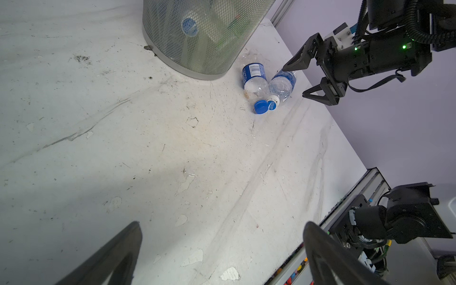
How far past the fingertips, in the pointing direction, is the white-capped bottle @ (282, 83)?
The white-capped bottle @ (282, 83) is 36.2 centimeters ahead.

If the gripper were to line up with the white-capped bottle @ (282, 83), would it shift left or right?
I'd say right.

